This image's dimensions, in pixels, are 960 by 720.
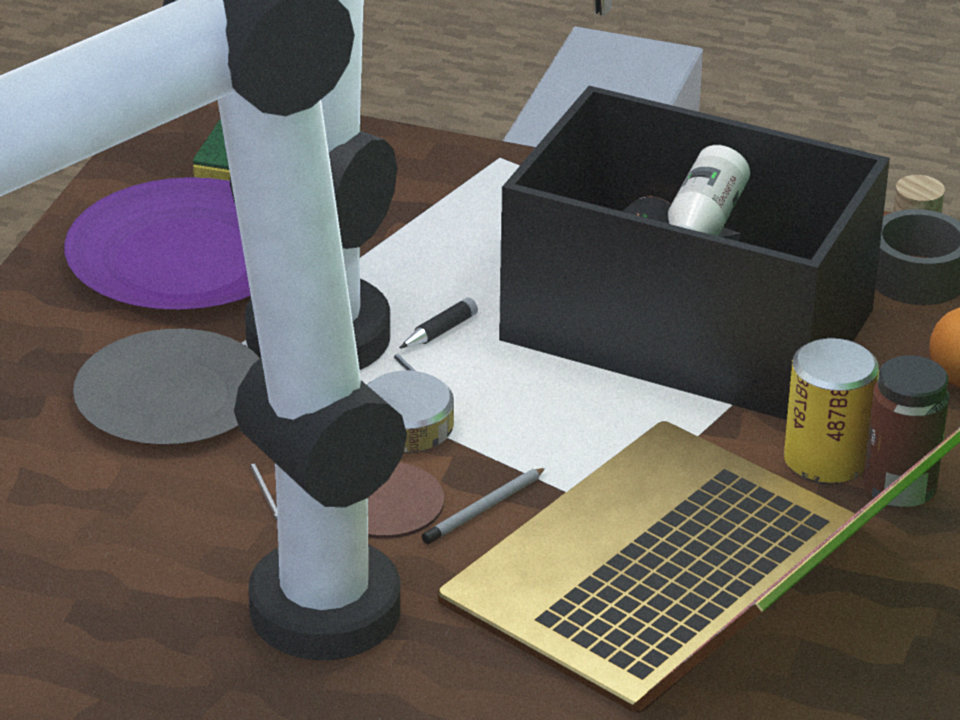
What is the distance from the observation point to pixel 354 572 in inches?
89.69

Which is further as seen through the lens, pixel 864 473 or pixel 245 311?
pixel 245 311

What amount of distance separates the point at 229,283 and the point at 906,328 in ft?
2.117

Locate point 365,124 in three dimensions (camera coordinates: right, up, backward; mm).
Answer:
(-120, 246, -2966)

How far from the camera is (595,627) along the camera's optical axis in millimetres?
2305

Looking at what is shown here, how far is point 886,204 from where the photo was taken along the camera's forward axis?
4.392 meters

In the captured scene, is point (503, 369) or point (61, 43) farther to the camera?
point (61, 43)

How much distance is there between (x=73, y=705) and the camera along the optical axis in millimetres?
2243

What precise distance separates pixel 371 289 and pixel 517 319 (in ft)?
0.466

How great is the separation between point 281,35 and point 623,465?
26.82 inches

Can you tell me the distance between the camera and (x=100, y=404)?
8.358 ft

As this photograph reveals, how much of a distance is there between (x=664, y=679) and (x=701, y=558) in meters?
0.205

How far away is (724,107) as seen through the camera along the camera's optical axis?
4624mm

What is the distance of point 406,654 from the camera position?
2.296 m

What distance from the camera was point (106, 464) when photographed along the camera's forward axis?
2494 millimetres

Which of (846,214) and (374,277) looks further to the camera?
(374,277)

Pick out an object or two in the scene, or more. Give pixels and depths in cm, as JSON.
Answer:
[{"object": "plate", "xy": [164, 385], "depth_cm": 258.3}, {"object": "pen", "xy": [481, 505], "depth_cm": 243.7}]

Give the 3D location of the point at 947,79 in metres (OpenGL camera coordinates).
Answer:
(0.776, 0.465, -4.705)
